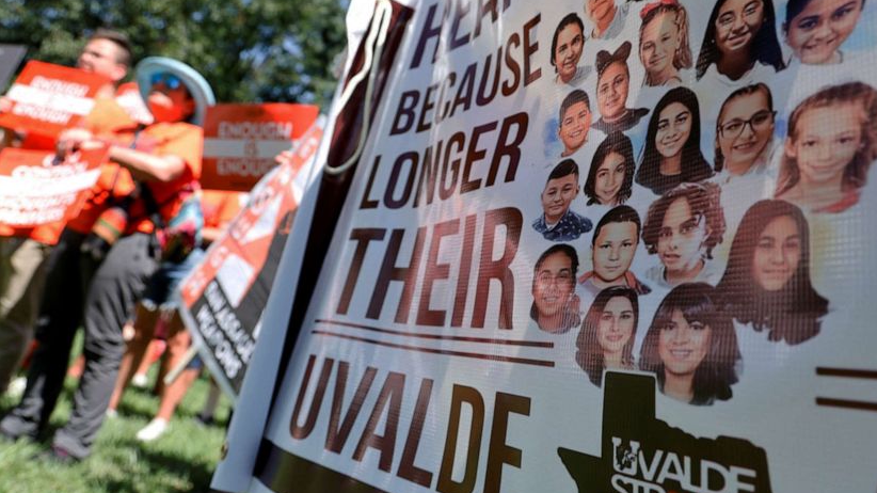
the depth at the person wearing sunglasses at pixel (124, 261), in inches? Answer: 152 in
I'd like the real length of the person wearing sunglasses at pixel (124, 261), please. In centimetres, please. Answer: 165 cm
